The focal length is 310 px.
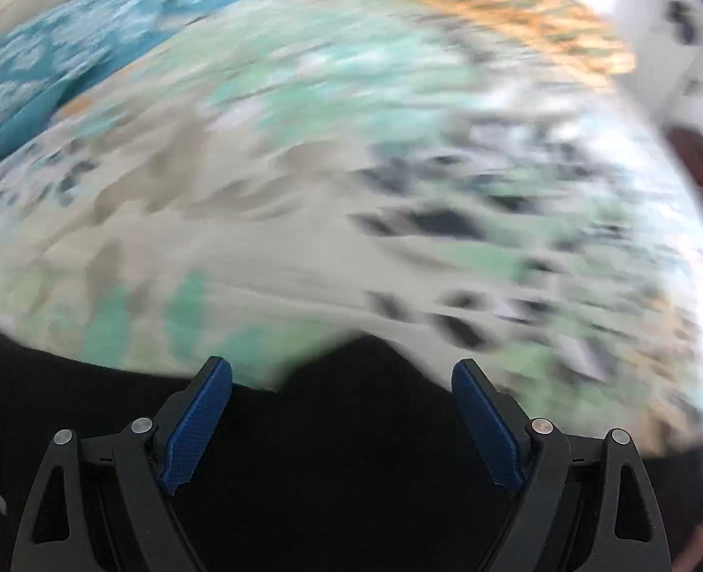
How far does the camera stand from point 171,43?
0.932 feet

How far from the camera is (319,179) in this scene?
0.686 feet

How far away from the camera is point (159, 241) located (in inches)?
6.47

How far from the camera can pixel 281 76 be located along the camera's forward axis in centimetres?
26.1

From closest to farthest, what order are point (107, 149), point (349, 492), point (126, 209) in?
point (349, 492) < point (126, 209) < point (107, 149)

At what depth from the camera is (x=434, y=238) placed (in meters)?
0.20

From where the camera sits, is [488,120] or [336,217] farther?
[488,120]

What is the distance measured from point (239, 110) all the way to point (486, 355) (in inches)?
10.70

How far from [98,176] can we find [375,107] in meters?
0.26

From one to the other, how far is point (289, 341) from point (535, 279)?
0.18m

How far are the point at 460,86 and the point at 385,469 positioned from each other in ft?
1.33

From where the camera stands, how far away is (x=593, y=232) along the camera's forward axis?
0.24 meters

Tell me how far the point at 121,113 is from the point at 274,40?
220 mm

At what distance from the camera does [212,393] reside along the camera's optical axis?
9.2 centimetres

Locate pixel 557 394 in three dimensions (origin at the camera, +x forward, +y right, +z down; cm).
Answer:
(15.8, 13.2, 7.0)

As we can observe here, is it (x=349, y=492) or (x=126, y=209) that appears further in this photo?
(x=126, y=209)

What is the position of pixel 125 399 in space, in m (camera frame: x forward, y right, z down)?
(0.105, -0.101, 0.052)

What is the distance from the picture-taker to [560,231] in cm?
23.4

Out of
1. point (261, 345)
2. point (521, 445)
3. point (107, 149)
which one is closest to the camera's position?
point (521, 445)

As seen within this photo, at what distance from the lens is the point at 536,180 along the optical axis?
260 mm

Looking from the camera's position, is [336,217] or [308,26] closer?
[336,217]

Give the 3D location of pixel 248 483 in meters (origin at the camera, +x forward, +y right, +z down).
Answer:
(0.107, -0.043, 0.085)

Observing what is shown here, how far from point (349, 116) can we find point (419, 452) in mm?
260
